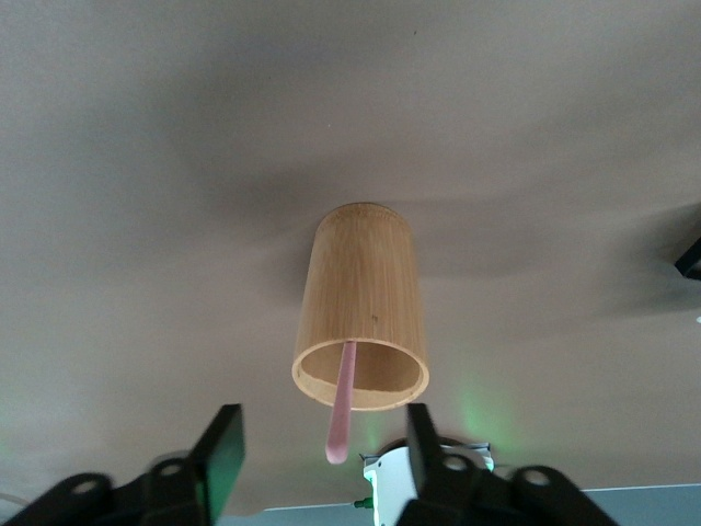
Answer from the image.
how far should the hand go to the side and up or down to be in front of the holder at (x=362, y=311)
In millimeters, please. No need to be exact. Tell me briefly.
17mm to the right and 22mm up.

Relative to my fingertips, how far to the side is the chopstick at (x=341, y=403) (millimeters)? No need to be exact. Tell me briefly.
Best guess: 6mm to the right.

what's the forward distance to the chopstick at (x=341, y=403) from the fingertips along the gripper's axis
In millimeters, please. No need to be exact. Answer in a sentence.
It's 31mm.

Along the approach axis only, how far from the fingertips to the holder at (x=362, y=311) (millimeters)? No need to be exact. Tell me briefly.
89mm.

